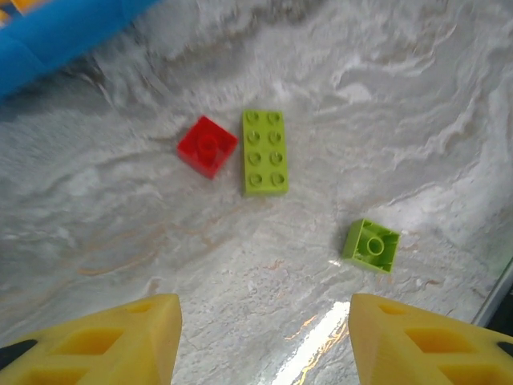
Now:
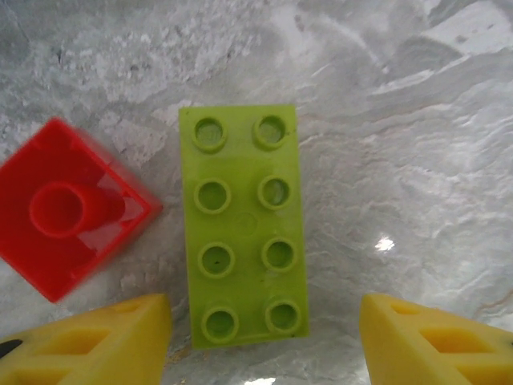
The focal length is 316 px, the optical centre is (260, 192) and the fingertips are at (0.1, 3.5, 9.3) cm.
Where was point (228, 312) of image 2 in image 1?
[260, 175]
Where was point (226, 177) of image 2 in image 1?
[259, 131]
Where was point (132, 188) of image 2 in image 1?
[229, 135]
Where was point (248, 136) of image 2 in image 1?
[266, 119]
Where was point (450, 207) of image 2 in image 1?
[348, 160]
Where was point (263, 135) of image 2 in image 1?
[271, 119]
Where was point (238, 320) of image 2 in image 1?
[263, 178]
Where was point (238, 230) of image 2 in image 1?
[263, 148]
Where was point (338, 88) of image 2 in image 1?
[299, 111]
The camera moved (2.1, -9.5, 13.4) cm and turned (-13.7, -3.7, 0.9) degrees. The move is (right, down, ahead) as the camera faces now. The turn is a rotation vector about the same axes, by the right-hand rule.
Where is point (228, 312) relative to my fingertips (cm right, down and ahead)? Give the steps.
Same point in image 1: (260, 175)
Lens distortion: small
Corrected for the turn = (260, 175) rotated by (13.7, 3.7, -0.9) degrees = (280, 96)
Shift in y = 96 - 312 = -216 px
Pixels from centre = 96 - 192 = -96 px
Depth = (focal length * move down - pixels from centre * move ahead) / shift = (316 * (-9.5) - (-96) * 13.4) / (-216) = (-3002 - (-1286.4)) / (-216) = -1715.6 / (-216) = 7.9 cm
Right of the camera = (x - centre x) * depth / focal length = (228 - 260) * 7.9 / 316 = -0.8 cm
Down from the camera = (y - centre y) * depth / focal length = (312 - 192) * 7.9 / 316 = 3.0 cm
From the fingertips = (right, down, depth) - fingertips = (-0.8, 3.0, 7.9) - (0.1, 3.5, 9.3) = (-0.9, -0.5, -1.4) cm
Between the fingers? maybe
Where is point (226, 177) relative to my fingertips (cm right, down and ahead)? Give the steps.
Same point in image 1: (259, 131)
Lens distortion: small
Corrected for the turn = (259, 131) rotated by (13.7, 3.7, -0.9) degrees = (279, 47)
Shift in y = 47 - 177 = -130 px
Pixels from centre = 47 - 192 = -145 px
Depth = (focal length * move down - pixels from centre * move ahead) / shift = (316 * (-9.5) - (-145) * 13.4) / (-130) = (-3002 - (-1943)) / (-130) = -1059 / (-130) = 8.1 cm
Right of the camera = (x - centre x) * depth / focal length = (226 - 260) * 8.1 / 316 = -0.9 cm
Down from the camera = (y - centre y) * depth / focal length = (177 - 192) * 8.1 / 316 = -0.4 cm
From the fingertips = (right, down, depth) - fingertips = (-0.9, -0.4, 8.1) - (0.1, 3.5, 9.3) = (-1.0, -3.9, -1.2) cm
Between the fingers? no
